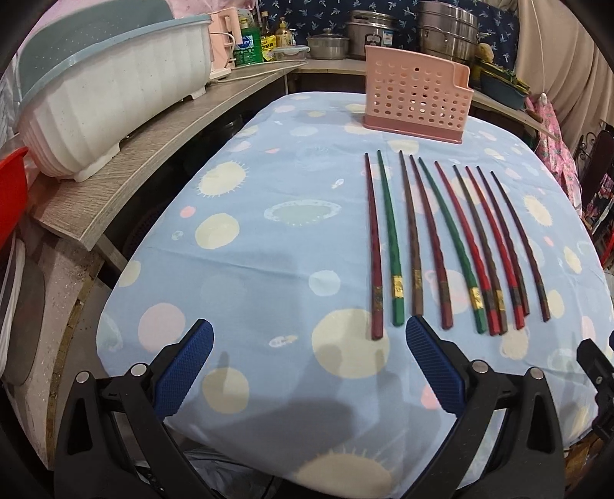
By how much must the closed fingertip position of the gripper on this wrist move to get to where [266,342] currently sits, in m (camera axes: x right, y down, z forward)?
(-0.029, 0.031, 0.023)

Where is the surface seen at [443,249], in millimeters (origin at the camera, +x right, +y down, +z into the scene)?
(125, 1, 192)

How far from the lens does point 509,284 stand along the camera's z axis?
6.34 inches

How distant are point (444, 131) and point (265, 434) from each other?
0.459 metres

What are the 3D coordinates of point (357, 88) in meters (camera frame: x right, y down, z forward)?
(0.176, -0.576, 0.693)

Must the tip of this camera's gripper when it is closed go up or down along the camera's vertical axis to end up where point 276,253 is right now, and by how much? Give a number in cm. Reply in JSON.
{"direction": "up", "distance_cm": 3.1}

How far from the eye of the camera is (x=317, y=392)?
13.1cm

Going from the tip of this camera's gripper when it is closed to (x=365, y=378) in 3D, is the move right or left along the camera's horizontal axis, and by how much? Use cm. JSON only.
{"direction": "right", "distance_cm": 3.8}

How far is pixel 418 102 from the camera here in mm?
291

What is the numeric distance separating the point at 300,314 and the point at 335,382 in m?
0.055

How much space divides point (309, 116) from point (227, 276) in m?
0.342

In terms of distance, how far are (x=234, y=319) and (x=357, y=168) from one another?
0.218 meters

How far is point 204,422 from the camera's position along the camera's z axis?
116 mm

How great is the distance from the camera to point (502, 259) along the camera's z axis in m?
0.178

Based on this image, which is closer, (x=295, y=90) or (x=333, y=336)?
(x=333, y=336)

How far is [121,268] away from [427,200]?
389 millimetres

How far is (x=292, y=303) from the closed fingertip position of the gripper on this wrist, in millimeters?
43

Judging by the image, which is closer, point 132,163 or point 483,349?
point 483,349

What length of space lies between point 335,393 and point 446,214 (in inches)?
7.86

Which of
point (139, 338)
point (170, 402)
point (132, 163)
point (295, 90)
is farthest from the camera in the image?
point (295, 90)

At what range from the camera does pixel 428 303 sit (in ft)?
0.534

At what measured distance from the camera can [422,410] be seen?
115 mm

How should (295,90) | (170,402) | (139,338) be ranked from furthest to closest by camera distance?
(295,90) → (139,338) → (170,402)

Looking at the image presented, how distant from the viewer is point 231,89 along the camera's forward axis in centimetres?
38.1

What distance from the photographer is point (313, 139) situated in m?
0.325

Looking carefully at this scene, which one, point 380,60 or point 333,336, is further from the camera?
point 380,60

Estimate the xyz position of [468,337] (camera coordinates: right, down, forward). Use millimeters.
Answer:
(123, 68, 140)
